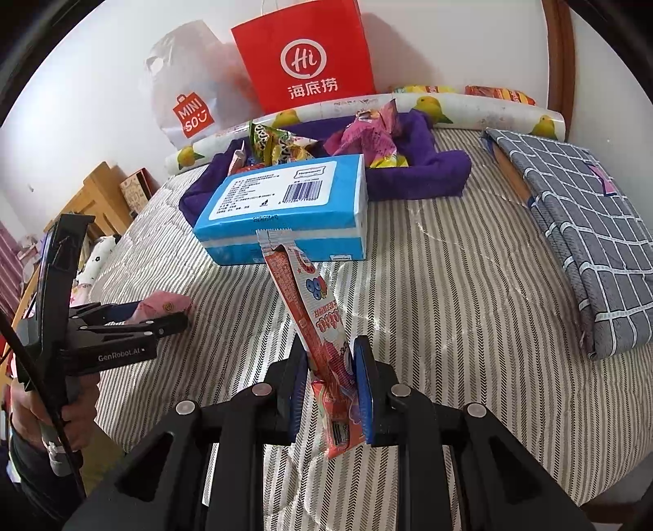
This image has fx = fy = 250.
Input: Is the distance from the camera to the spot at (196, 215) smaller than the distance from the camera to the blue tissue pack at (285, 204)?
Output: nope
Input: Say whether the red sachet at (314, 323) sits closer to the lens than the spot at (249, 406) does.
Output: nope
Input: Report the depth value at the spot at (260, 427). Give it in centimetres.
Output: Estimated at 6.5 cm.
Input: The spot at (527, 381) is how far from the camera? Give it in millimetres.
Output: Roughly 122 mm.
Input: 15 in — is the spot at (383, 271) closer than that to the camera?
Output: yep
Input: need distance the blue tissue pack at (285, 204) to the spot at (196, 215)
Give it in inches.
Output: About 6.8 in apart.
